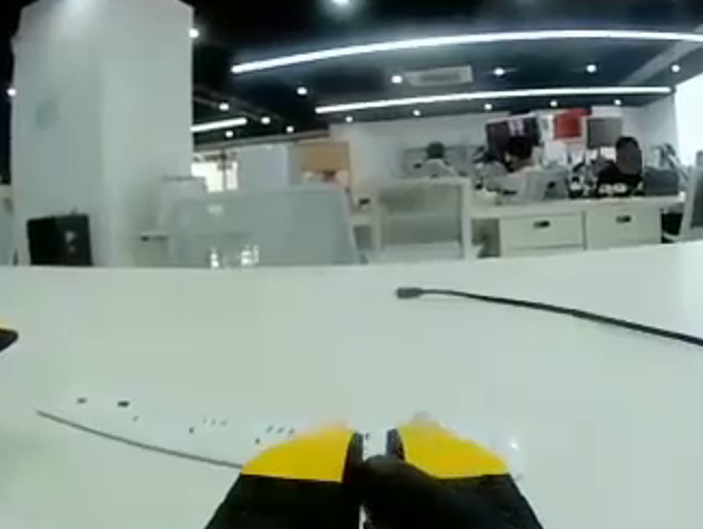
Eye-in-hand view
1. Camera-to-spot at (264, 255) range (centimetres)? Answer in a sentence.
The camera is separated from the spot at (264, 255) by 108.2 centimetres.
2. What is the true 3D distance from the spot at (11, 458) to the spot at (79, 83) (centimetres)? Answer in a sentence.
The Euclidean distance from the spot at (11, 458) to the spot at (79, 83) measures 288.8 centimetres.
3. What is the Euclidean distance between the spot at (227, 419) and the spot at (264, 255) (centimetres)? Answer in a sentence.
Measured point to point, the spot at (227, 419) and the spot at (264, 255) are 83.2 centimetres apart.
